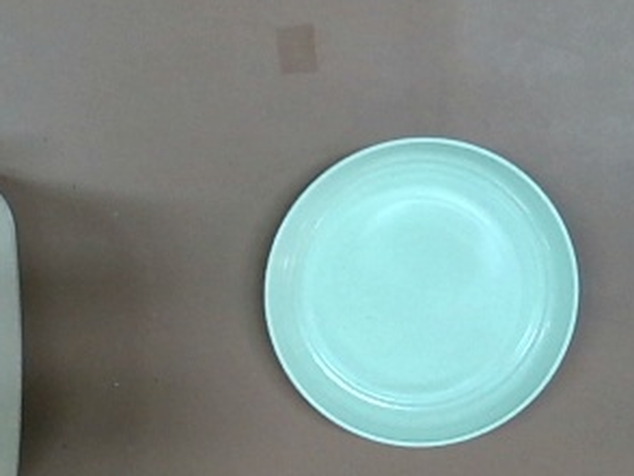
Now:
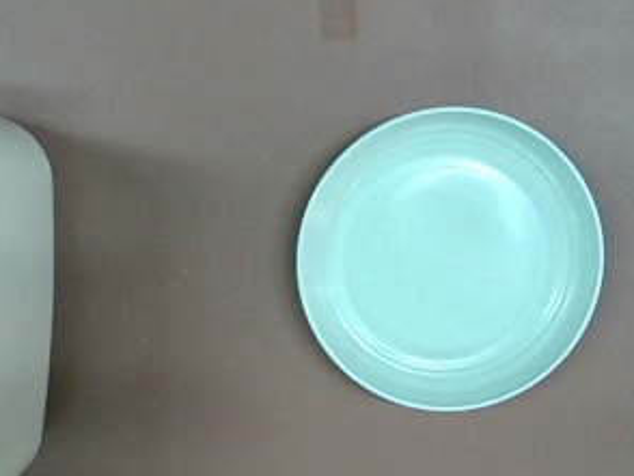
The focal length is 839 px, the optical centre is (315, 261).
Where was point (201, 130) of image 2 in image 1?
[164, 171]
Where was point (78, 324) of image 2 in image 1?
[49, 371]
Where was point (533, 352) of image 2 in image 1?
[512, 382]
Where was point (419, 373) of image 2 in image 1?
[396, 408]
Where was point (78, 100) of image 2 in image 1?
[39, 146]
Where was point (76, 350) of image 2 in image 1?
[48, 397]
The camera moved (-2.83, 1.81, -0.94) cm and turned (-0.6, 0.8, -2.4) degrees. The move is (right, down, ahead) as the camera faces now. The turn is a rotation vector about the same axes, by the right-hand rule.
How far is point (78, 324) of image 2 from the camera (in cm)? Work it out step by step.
In image 1: (49, 371)
Lens distortion: small
With the camera's turn undone = (49, 371) rotated by (0.6, -0.8, 2.4) degrees = (32, 351)
Disparity in x = 32 − 78 = -46 px
Pixels from centre = 32 − 315 = -283 px
Depth = (focal length × move right − pixels from centre × move ahead) / disparity = (839 × (-2.83) − (-283) × (-0.94)) / (-46) = (-2374.37 − 266.02) / (-46) = -2640.39 / (-46) = 57.4 cm
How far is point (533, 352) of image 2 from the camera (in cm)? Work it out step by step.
In image 1: (512, 382)
Lens distortion: small
With the camera's turn undone = (512, 382) rotated by (0.6, -0.8, 2.4) degrees = (494, 381)
Disparity in x = 494 − 533 = -39 px
Pixels from centre = 494 − 315 = 179 px
Depth = (focal length × move right − pixels from centre × move ahead) / disparity = (839 × (-2.83) − 179 × (-0.94)) / (-39) = (-2374.37 − (-168.26)) / (-39) = -2206.11 / (-39) = 56.6 cm
